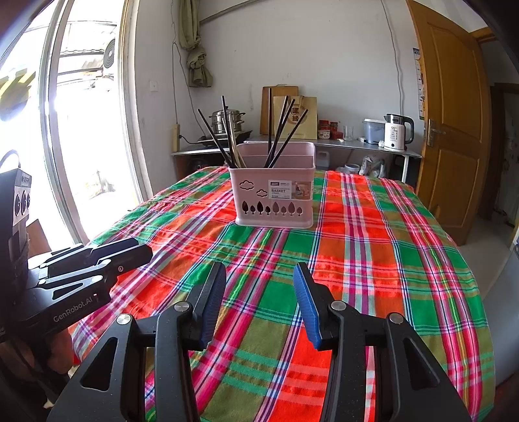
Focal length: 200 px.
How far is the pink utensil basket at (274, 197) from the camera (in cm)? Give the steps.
Actual span ≈ 14.0 cm
Edges: (231, 184), (313, 184)
Span in pixels = 313 - 231 = 82 px
Distance from the camera = focal length * actual span / span in pixels = 200 * 14.0 / 82 = 34.1 cm
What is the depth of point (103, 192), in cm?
307.1
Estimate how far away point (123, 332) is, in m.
0.053
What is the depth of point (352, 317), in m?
0.065
